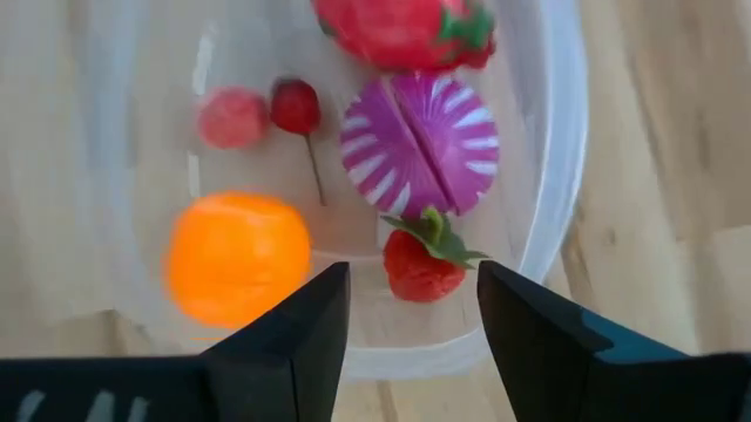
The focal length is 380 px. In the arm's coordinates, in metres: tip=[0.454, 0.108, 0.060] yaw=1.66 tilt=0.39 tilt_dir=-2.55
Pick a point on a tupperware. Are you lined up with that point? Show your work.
Tupperware: at (110, 165)
Where the gripper would land: (427, 264)
Gap right in the picture ≈ -0.160 m
Gap up in the picture ≈ 0.040 m
Picture right, in the arm's axes = (cos(yaw), sin(yaw)) = (cos(1.66), sin(1.66)) = (-0.089, 0.996)
Picture up, in the arm's axes = (-sin(yaw), cos(yaw)) = (-0.996, -0.089)
Move = gap right × picture right + gap up × picture up = -0.160 × (-0.089, 0.996) + 0.040 × (-0.996, -0.089) = (-0.026, -0.163) m
Goal = tip + move = (0.454, 0.108) + (-0.026, -0.163) = (0.428, -0.055) m
Distance to move = √((-0.026)² + (-0.163)²) = 0.165 m
Lined up (within 0.02 m)? 0.165 ≥ 0.02, so no
